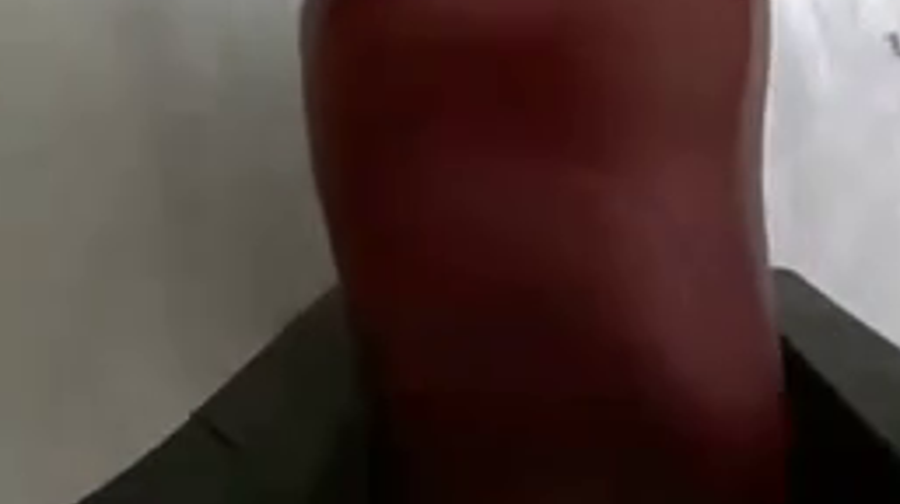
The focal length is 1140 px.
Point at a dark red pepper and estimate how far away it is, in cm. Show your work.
Position in the image: (544, 246)
Endpoints: (319, 189), (760, 171)
Apparent size = sqrt((760 - 319)^2 + (189 - 171)^2) = 441 px
Actual size: about 3.0 cm
Distance from the camera = focal length * actual size / apparent size = 1140 * 3.0 / 441 = 7.8 cm
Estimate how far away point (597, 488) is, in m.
0.073
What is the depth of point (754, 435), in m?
0.075
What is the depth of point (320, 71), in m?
0.078
